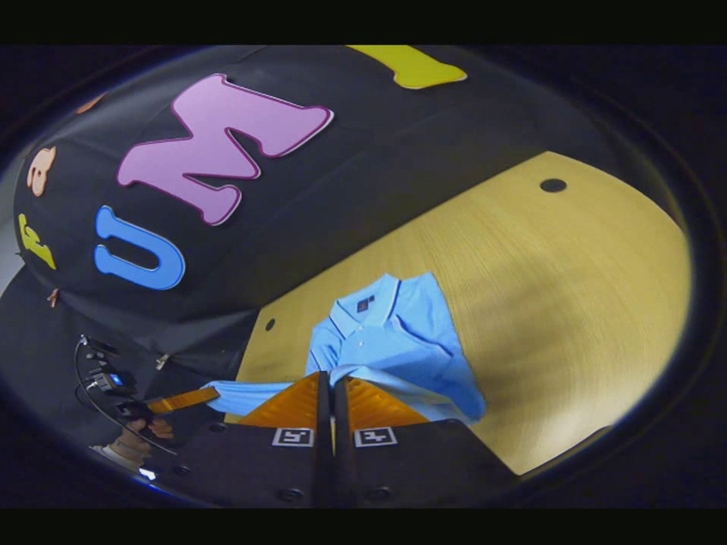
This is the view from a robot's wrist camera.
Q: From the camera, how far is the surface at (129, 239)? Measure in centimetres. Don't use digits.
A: thirty-seven centimetres
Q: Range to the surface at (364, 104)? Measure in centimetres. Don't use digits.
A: thirty-two centimetres
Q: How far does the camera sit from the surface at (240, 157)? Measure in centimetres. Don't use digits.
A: thirty-four centimetres
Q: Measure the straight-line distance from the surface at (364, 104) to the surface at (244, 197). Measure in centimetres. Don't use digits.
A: thirty-one centimetres
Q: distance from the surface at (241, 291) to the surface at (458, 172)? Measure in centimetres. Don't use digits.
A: seventy centimetres
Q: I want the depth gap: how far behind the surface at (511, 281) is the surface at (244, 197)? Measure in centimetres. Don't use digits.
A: eleven centimetres
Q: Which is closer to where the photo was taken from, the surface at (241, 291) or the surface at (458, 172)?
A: the surface at (458, 172)
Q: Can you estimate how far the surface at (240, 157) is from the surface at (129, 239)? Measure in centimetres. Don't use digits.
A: thirty-eight centimetres
